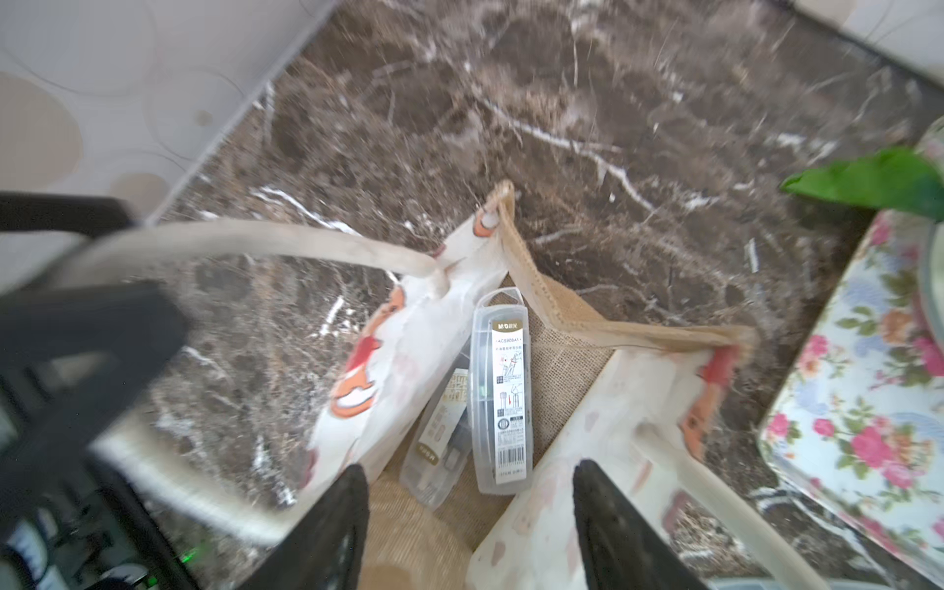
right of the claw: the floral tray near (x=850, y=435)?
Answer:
yes
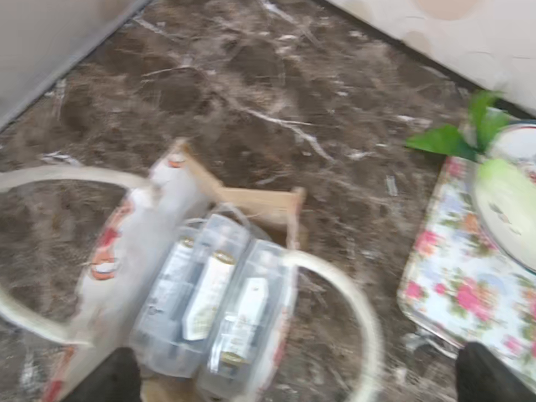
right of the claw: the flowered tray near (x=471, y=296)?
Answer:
yes
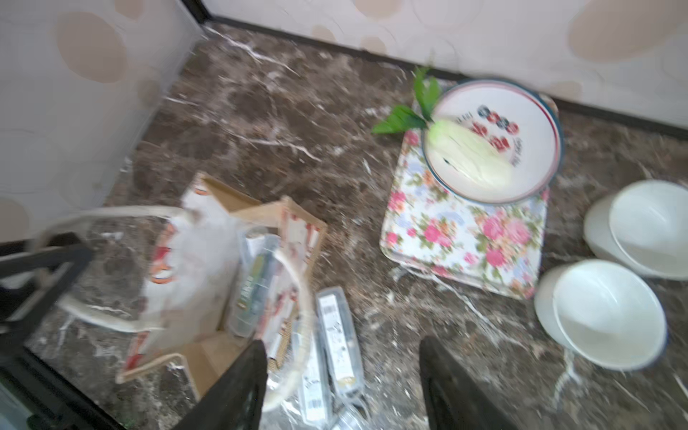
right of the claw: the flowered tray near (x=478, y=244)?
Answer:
yes
